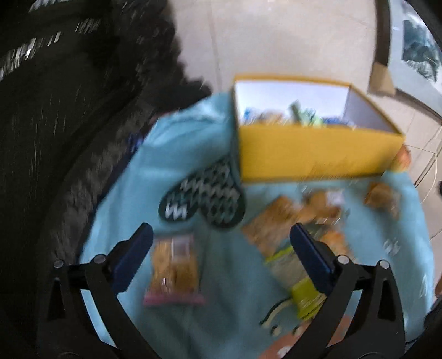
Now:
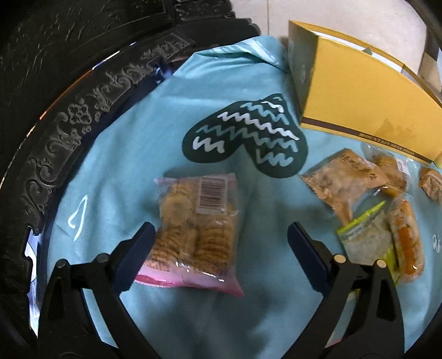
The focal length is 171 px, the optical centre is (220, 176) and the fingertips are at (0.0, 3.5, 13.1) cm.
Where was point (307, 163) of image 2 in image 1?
[245, 215]
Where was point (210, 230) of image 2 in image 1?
[180, 270]
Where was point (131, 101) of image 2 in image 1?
[115, 176]
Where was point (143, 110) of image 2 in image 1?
[126, 182]
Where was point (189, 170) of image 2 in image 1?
[165, 232]
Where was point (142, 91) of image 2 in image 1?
[122, 164]
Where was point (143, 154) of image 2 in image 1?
[133, 221]
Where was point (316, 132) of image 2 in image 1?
[255, 186]
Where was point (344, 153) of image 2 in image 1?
[276, 201]
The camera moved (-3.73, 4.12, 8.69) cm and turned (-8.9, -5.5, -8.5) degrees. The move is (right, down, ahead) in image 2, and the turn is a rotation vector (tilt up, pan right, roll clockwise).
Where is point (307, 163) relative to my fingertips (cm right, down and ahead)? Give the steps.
Same point in image 1: (245, 215)
Lens distortion: too large to triangulate
Depth by eye ≈ 16.5 cm
Right of the camera ≈ 9.3 cm
Down from the camera ≈ -1.4 cm
From the fingertips = (right, down, depth) - fingertips = (9.3, -1.4, 16.5) - (0.0, 3.5, 13.1) = (9.3, -4.9, 3.4) cm
Would the fingertips close on that exact spot? no
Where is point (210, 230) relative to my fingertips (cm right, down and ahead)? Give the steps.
Same point in image 1: (180, 270)
Lens distortion: too large to triangulate
Depth by eye ≈ 10.6 cm
Right of the camera ≈ -0.7 cm
Down from the camera ≈ 3.5 cm
From the fingertips = (right, down, depth) - fingertips = (-0.7, 3.5, 10.6) - (0.0, 3.5, 13.1) = (-0.7, 0.0, -2.5) cm
Would the fingertips close on that exact spot? yes
